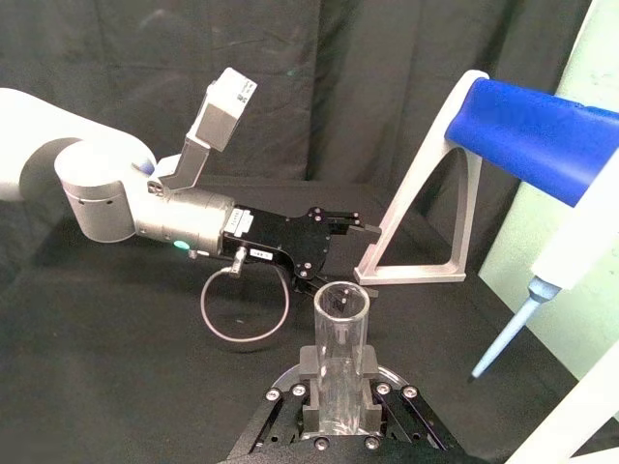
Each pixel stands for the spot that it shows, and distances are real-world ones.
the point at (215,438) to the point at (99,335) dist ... 163 mm
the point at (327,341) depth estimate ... 127 mm
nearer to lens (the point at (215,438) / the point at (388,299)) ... the point at (215,438)
